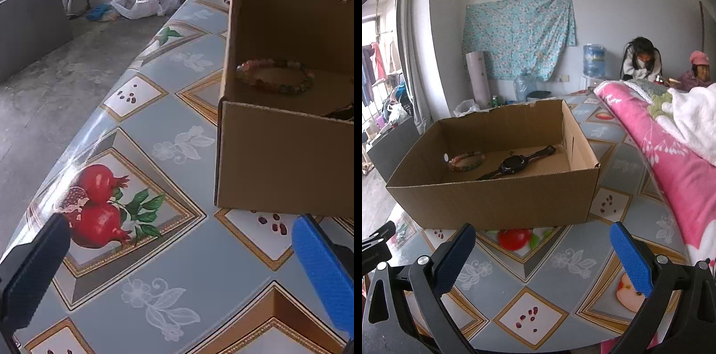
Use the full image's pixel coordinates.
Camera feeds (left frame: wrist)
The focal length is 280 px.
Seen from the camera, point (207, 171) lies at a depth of 238 mm.
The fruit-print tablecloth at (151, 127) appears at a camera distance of 270 mm.
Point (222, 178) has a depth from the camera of 181 mm.
